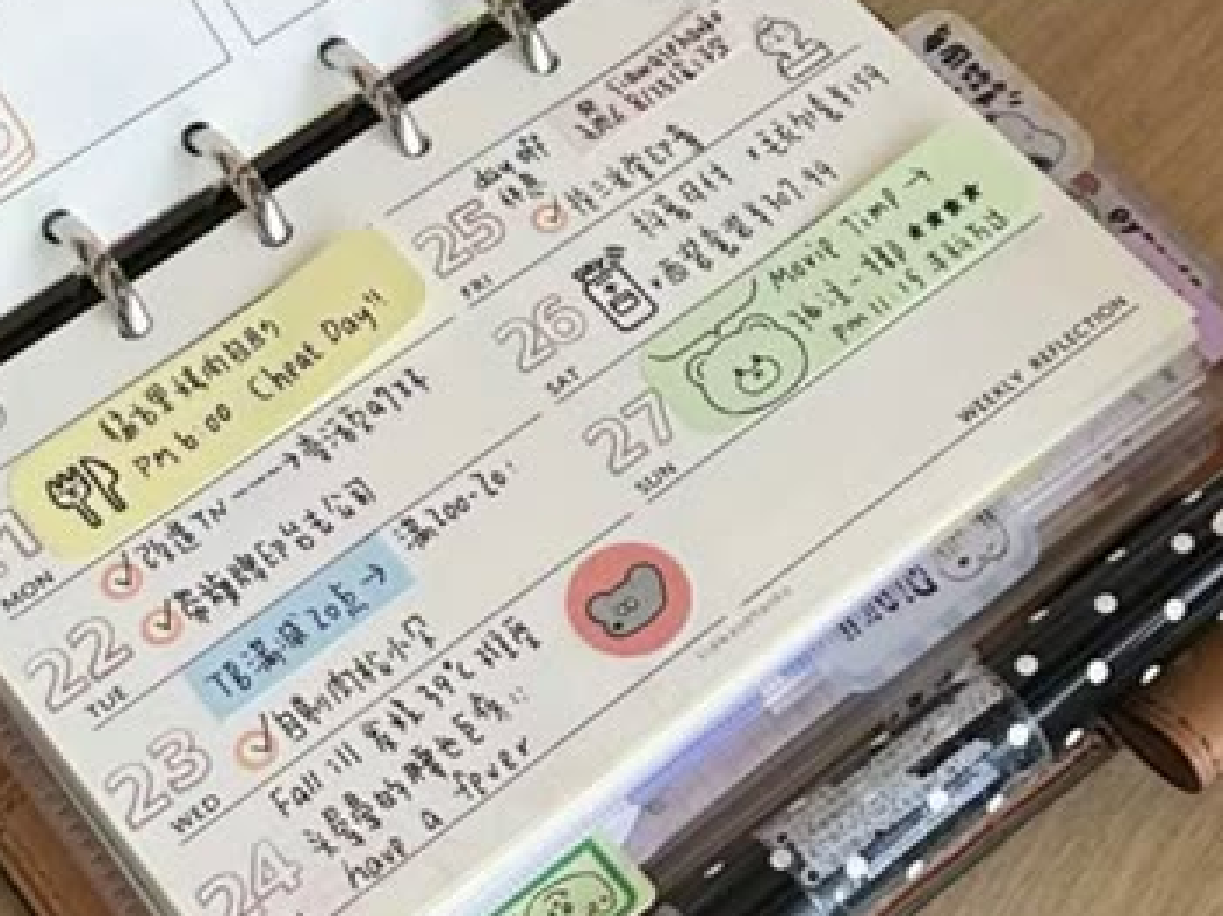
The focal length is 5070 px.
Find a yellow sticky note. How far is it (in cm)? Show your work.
Position in the image: (217, 398)
Edge pixels: (29, 527), (409, 262)
Span in the image = sqrt((409 - 29)**2 + (527 - 262)**2) = 463 px
Actual span ~ 5.5 cm
Depth = focal length * actual span / span in the image = 5070 * 5.5 / 463 = 60.2 cm
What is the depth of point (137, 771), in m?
0.574
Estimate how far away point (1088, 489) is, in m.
0.606
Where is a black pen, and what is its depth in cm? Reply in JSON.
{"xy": [921, 795], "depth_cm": 58.3}
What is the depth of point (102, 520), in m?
0.590
